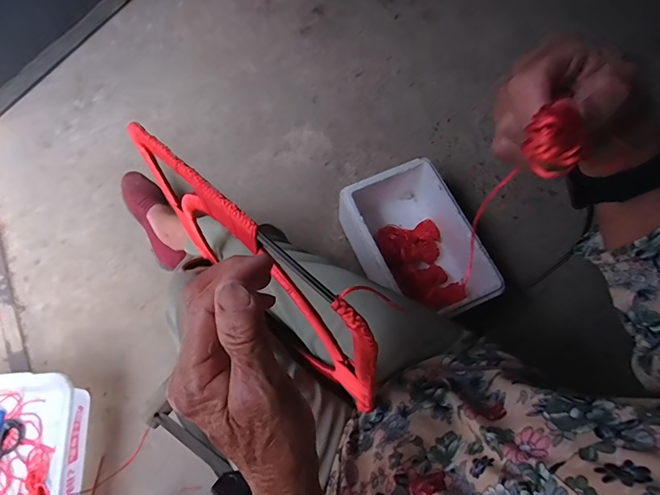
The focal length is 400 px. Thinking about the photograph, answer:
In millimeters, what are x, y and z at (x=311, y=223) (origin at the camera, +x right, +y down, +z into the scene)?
(-46, -60, 1001)

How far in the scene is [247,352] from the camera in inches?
7.66

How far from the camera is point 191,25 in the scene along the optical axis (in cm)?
120.2

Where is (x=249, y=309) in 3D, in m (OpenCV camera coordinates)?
(-0.040, 0.031, 0.197)

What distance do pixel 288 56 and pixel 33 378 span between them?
99.4cm

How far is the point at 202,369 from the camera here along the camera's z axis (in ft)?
0.655

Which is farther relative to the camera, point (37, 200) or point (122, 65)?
point (122, 65)

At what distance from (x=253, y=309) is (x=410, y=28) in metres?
1.259

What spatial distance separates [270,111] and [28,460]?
93.9 cm

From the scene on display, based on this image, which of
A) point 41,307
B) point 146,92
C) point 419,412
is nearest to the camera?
point 419,412

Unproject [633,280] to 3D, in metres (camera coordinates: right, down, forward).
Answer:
(0.262, 0.028, 0.342)

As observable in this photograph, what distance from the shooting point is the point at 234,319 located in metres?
0.196

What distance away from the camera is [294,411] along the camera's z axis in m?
0.203

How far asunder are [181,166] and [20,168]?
3.037 ft

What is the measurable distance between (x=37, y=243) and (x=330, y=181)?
708 millimetres

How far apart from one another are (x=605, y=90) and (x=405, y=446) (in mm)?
316

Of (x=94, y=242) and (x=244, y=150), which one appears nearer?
(x=94, y=242)

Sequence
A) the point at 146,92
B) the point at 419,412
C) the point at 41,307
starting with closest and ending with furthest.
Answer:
the point at 419,412
the point at 41,307
the point at 146,92

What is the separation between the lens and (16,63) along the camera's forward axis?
1.050 meters

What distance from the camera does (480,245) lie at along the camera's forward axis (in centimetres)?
78.7

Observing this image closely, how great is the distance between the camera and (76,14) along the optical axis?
3.640 feet

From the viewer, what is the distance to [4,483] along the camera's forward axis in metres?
0.744
